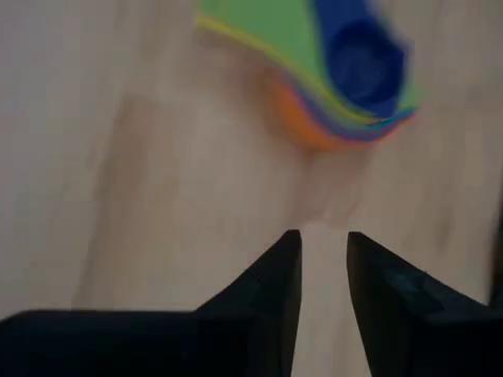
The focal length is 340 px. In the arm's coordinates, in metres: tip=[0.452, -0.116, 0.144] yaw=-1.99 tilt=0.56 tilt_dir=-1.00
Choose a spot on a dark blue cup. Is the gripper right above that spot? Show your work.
Dark blue cup: pixel (364, 58)
Spot straight below the gripper: (249, 240)
Error right in the picture ~ 0.056 m
Error up in the picture ~ 0.112 m
Picture right, in the arm's axes = (cos(yaw), sin(yaw)) = (cos(-1.99), sin(-1.99)) = (-0.407, -0.913)
Picture up, in the arm's axes = (-sin(yaw), cos(yaw)) = (0.913, -0.407)
Move = error right * picture right + error up * picture up = 0.056 * (-0.407, -0.913) + 0.112 * (0.913, -0.407) = (0.079, -0.097) m
Target = tip + move = (0.452, -0.116) + (0.079, -0.097) = (0.531, -0.213) m
Distance to move = sqrt(0.079**2 + (-0.097)**2) = 0.125 m
Lined up (within 0.02 m)? 0.125 >= 0.02, so no
